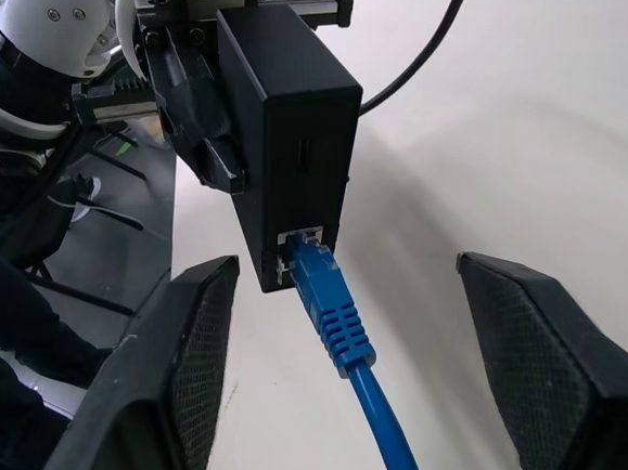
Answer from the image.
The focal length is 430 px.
Hey, which is nearer the camera, the surface at column 234, row 81 or the surface at column 446, row 409?
A) the surface at column 446, row 409
B) the surface at column 234, row 81
Answer: B) the surface at column 234, row 81
Please report the distance between the lens and the surface at column 3, row 155.
A) 5 inches
B) 7 inches
C) 3 inches
D) 9 inches
Answer: D) 9 inches
How much more remote from the camera is the surface at column 382, row 282 than the surface at column 196, row 116?
A) 5 inches
B) 10 inches
C) 3 inches
Answer: A) 5 inches
How far back from the lens is the surface at column 312, row 0?
A) 12 inches
B) 6 inches
Answer: B) 6 inches
Less than 5 inches between the lens and the surface at column 69, row 53?
A) No
B) Yes
Answer: A) No
Between the surface at column 3, row 155 and the surface at column 196, row 116, what's the distance?
A) 4 inches
B) 7 inches
Answer: B) 7 inches
